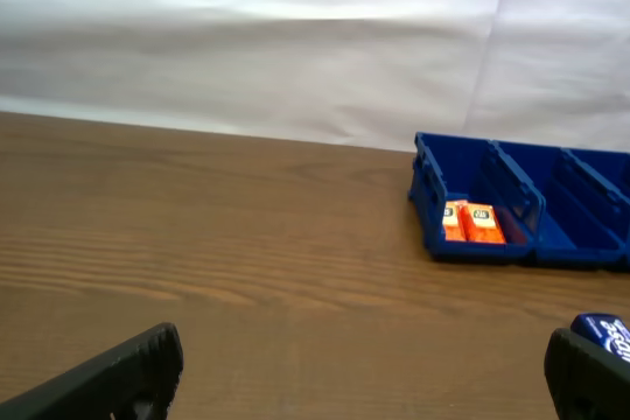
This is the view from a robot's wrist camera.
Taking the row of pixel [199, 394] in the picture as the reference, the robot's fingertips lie above it.
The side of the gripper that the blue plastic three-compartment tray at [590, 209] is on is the right.
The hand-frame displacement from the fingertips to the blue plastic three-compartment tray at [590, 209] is 24.5 cm right, 11.4 cm down and 32.6 cm forward.
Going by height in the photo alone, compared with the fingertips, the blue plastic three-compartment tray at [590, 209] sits higher.
